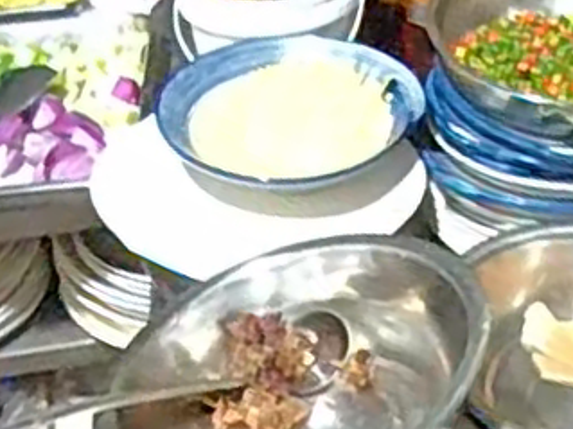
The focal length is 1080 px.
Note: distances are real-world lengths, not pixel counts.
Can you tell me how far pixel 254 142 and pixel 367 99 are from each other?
0.381ft

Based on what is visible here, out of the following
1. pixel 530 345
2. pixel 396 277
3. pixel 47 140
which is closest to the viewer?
pixel 396 277

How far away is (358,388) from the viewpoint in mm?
849

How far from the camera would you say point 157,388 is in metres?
0.84

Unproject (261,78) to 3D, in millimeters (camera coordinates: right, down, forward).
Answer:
(-24, -135, 1067)

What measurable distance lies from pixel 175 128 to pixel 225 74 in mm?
92

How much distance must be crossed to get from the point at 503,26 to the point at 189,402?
0.51 m

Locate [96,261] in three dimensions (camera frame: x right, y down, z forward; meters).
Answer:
(-0.248, 0.061, 1.431)

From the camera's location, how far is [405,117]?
101.4 cm

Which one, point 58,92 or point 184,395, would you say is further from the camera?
point 58,92

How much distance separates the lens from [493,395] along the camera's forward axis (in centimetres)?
92.1

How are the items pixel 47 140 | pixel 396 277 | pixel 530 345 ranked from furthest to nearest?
pixel 47 140, pixel 530 345, pixel 396 277

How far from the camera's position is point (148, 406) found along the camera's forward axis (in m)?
0.83

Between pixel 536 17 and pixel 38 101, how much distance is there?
1.910 ft

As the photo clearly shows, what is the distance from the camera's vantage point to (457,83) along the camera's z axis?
1.04 meters

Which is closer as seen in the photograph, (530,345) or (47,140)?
(530,345)

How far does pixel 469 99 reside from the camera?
1.03 metres

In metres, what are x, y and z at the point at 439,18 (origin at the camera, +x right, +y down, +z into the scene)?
(0.155, -0.199, 1.089)

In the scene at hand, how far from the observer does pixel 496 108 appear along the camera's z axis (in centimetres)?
101.4

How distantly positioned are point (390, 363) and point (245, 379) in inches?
4.65

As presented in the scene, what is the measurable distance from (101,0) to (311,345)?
2.509ft

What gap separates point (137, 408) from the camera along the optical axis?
2.712ft
